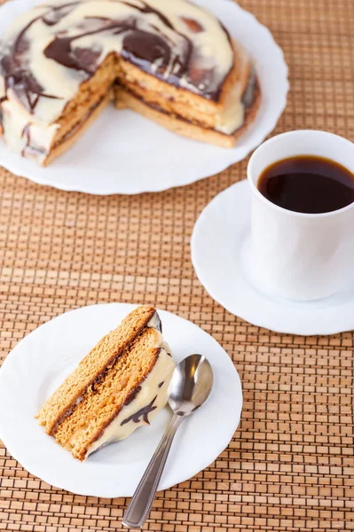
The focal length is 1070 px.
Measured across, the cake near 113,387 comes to 62 millimetres.
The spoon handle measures 11 millimetres across.
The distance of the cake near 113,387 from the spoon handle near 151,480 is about 69 millimetres.
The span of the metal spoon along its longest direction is 125 millimetres.
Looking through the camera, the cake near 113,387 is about 716 millimetres away.
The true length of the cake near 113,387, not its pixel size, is 105 millimetres.
